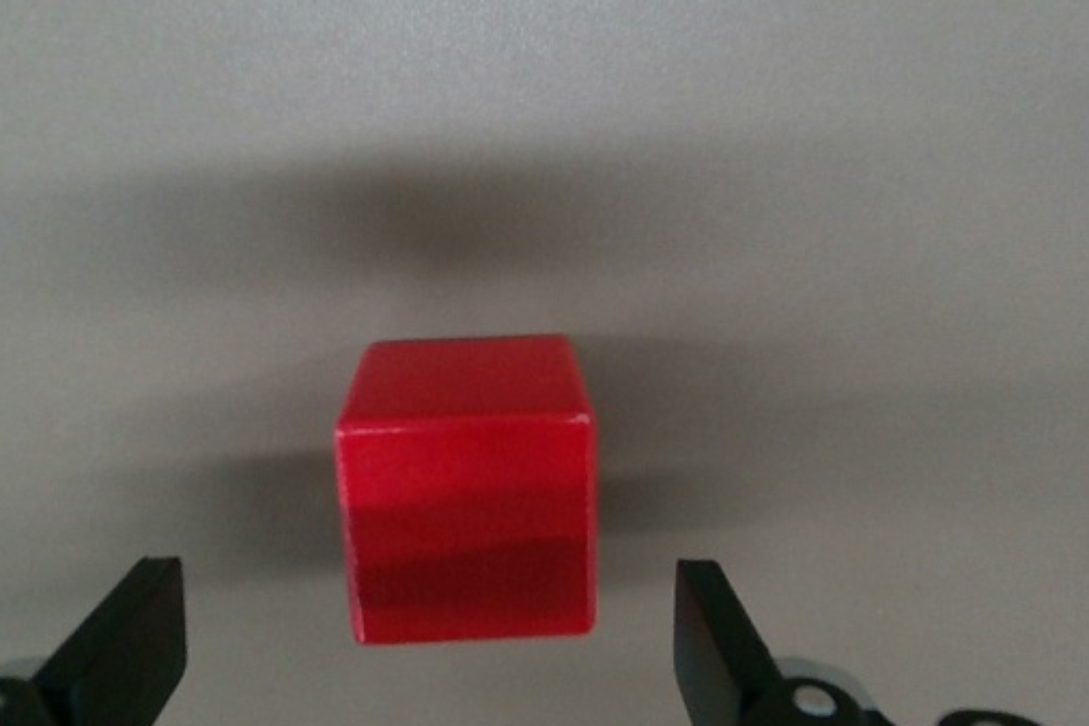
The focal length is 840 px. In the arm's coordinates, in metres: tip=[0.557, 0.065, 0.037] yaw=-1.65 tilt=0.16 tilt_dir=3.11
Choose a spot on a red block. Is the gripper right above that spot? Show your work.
Red block: at (465, 449)
Spot straight below the gripper: (432, 579)
Error right in the picture ≈ 0.007 m
Error up in the picture ≈ 0.028 m
Picture right, in the arm's axes = (cos(yaw), sin(yaw)) = (cos(-1.65), sin(-1.65)) = (-0.079, -0.997)
Picture up, in the arm's axes = (-sin(yaw), cos(yaw)) = (0.997, -0.079)
Move = error right · picture right + error up · picture up = 0.007 · (-0.079, -0.997) + 0.028 · (0.997, -0.079) = (0.027, -0.009) m
Target = tip + move = (0.557, 0.065) + (0.027, -0.009) = (0.584, 0.056) m
Distance to move = √(0.027² + (-0.009)²) = 0.028 m
Lined up (within 0.02 m)? 0.028 ≥ 0.02, so no
